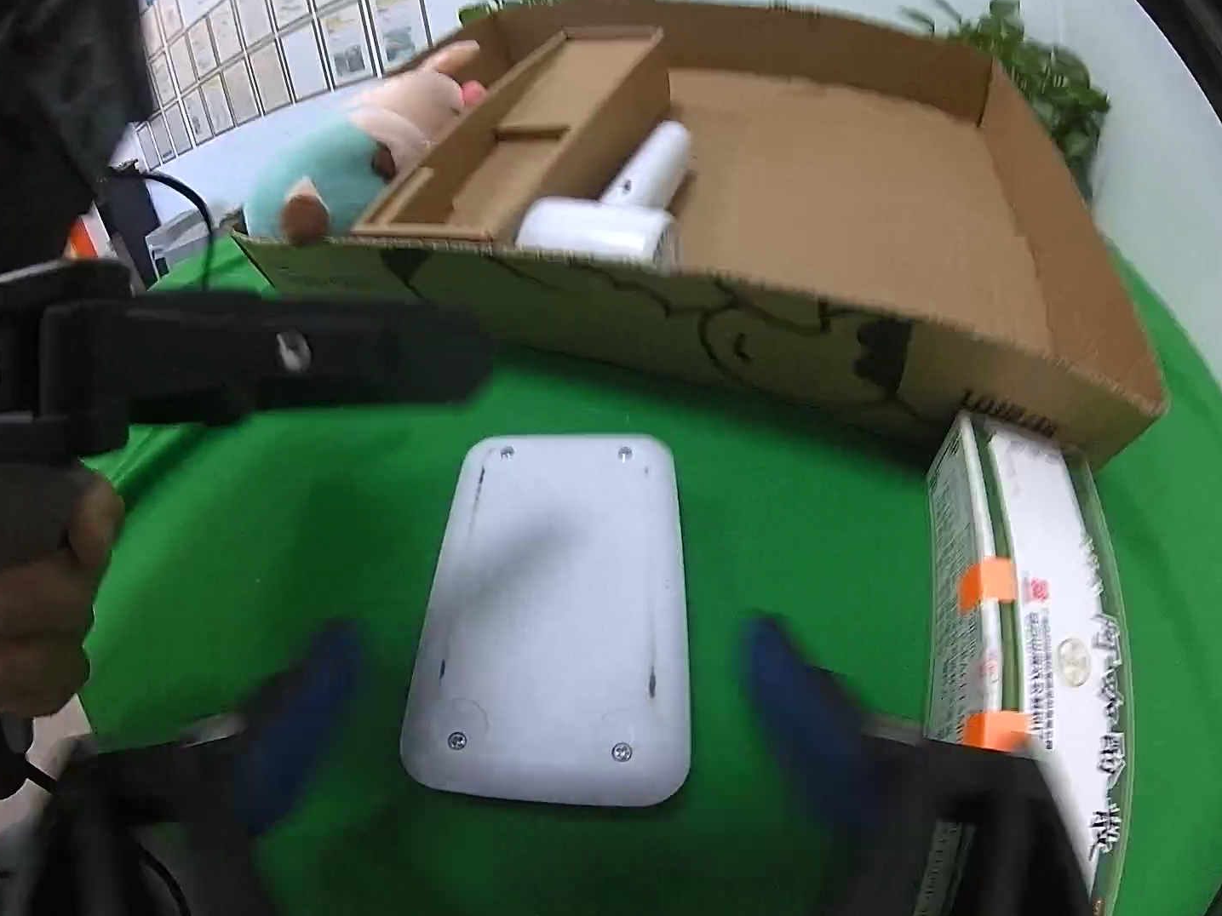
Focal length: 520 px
**If the right half of the photo were blacked out, could you still see the part of the green cloth at pixel x=299, y=518?**
yes

**If the image were mistakenly rotated 180 degrees, which side of centre would the cardboard box at pixel x=895, y=257 land on, left or right?**
left

